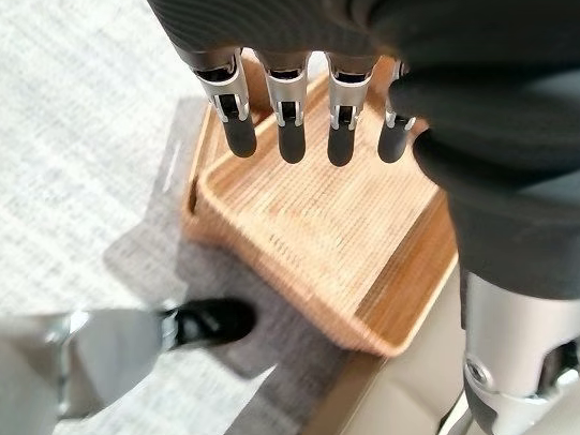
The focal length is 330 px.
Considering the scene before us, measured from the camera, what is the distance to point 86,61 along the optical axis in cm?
59.7

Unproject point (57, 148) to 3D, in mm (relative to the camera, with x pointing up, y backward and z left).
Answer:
(107, -550, 359)

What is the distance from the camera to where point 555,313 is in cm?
5.7

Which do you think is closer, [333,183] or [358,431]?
[358,431]

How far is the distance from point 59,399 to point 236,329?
35.8cm

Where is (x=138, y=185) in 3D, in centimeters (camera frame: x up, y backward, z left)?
(5.1, -56.6, 24.4)

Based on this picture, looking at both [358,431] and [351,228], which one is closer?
[358,431]

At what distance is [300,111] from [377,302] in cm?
36.1

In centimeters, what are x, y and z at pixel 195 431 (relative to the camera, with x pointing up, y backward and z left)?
(-31.8, -49.9, 13.9)

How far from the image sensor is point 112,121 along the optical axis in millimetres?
582

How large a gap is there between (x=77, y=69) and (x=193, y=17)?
63.5 cm

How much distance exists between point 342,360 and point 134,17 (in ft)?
2.38

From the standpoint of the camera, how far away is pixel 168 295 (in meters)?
0.54

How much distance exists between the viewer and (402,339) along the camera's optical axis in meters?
0.36

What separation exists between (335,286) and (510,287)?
422 mm

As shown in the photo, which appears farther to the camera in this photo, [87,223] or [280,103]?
[87,223]

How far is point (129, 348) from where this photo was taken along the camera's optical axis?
0.894 ft

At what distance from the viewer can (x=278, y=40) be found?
8.5cm

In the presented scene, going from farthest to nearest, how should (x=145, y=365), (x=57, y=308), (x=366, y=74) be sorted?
(x=57, y=308)
(x=145, y=365)
(x=366, y=74)

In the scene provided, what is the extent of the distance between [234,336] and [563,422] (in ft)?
1.35

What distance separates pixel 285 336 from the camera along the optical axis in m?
0.56

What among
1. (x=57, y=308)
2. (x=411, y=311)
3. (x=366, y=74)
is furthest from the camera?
(x=57, y=308)

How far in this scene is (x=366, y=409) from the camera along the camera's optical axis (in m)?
0.35
